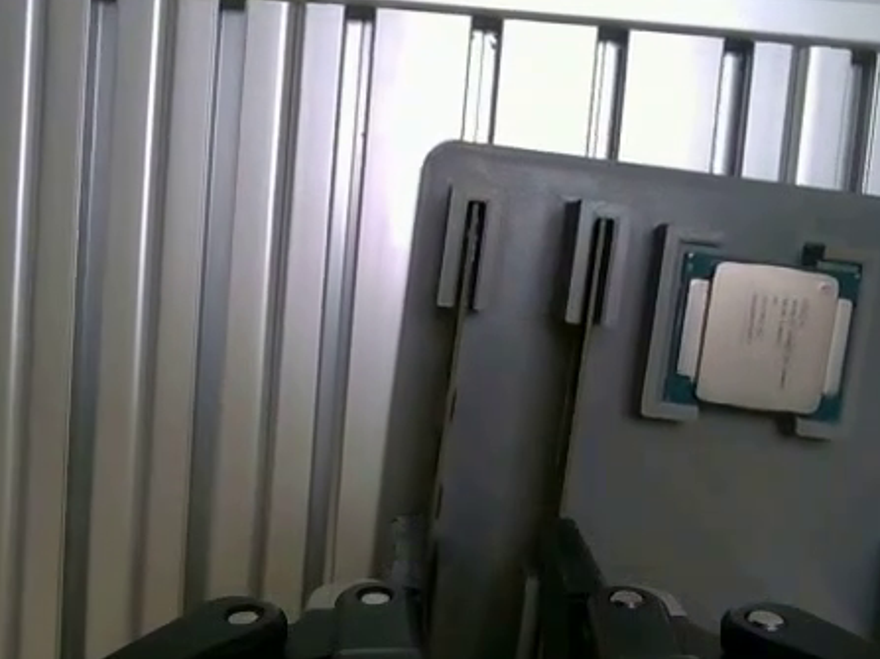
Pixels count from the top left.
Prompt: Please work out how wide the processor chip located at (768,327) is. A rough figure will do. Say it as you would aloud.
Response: four centimetres

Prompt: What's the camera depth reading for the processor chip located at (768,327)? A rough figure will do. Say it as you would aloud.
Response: twenty-three centimetres

